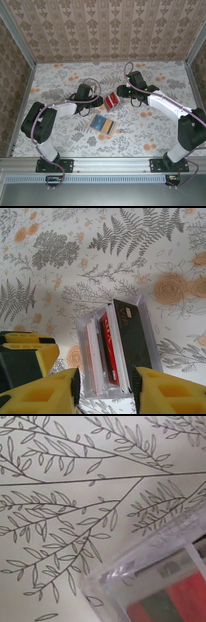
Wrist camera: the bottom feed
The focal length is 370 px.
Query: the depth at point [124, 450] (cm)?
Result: Close to 16.0 cm.
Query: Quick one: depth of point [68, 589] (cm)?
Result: The camera is 13.6 cm from point [68, 589].
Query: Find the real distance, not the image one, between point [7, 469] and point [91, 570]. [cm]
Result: Somewhere around 4.6 cm.
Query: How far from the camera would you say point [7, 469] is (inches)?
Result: About 5.5 in.
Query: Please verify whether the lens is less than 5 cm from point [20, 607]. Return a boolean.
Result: false
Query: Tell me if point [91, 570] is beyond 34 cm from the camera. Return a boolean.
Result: false
